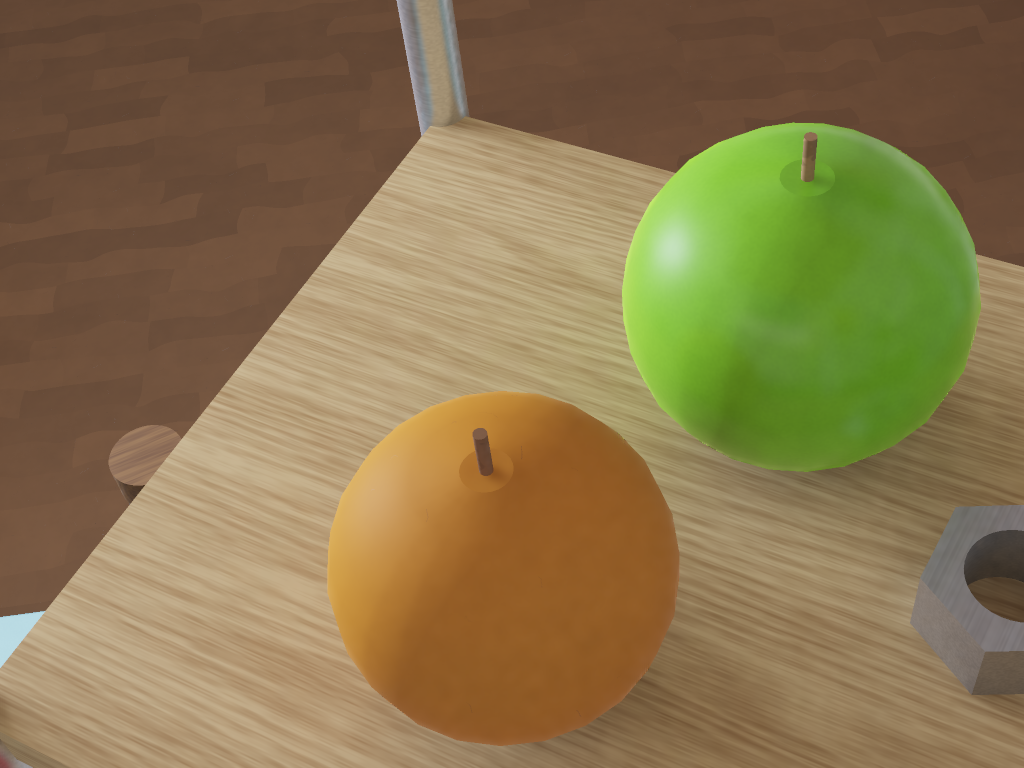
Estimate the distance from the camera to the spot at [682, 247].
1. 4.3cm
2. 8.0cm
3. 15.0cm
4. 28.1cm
4.
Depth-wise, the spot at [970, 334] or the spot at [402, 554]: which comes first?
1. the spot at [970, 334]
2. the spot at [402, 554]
2.
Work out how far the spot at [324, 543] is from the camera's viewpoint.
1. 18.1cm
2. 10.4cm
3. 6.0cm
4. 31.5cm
4.
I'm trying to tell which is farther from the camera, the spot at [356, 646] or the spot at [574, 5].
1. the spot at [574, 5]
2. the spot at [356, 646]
1.
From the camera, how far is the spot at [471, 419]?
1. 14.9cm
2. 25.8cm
2.
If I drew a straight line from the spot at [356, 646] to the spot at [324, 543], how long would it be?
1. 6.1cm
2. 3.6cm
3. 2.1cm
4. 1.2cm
1.
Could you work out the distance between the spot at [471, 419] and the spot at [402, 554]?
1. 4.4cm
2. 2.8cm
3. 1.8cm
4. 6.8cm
2.
